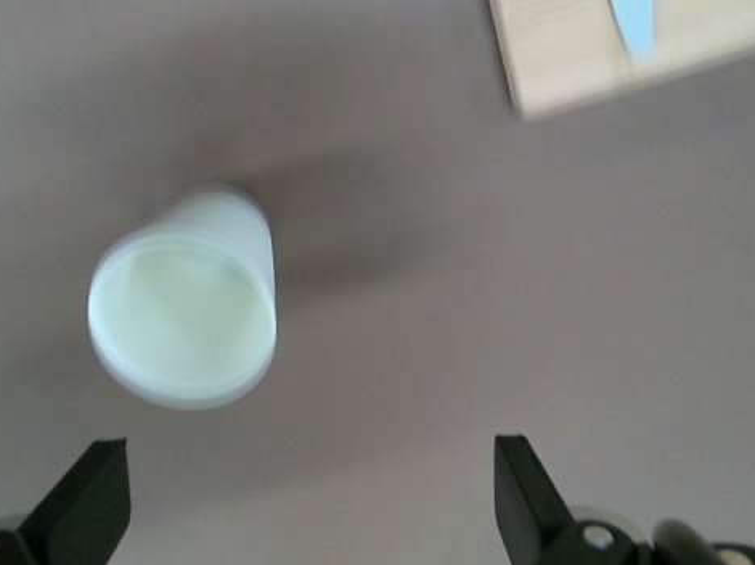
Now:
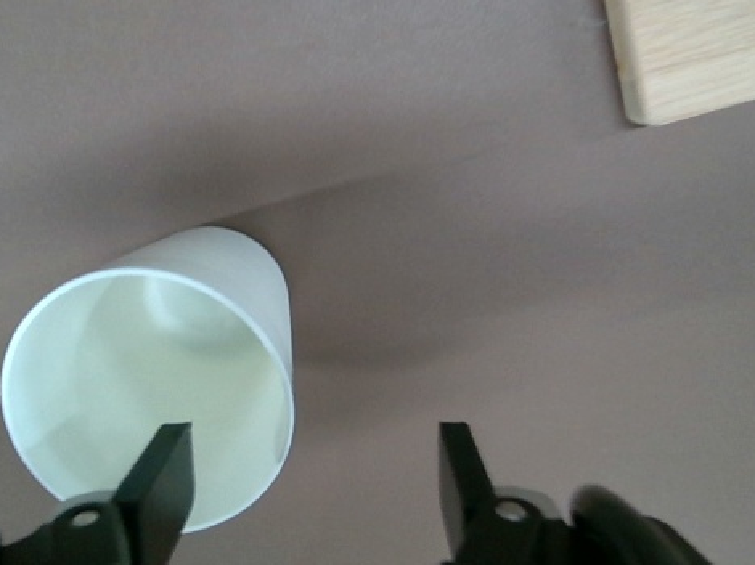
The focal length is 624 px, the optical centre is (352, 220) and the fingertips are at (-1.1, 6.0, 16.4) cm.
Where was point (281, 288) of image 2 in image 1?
[266, 235]
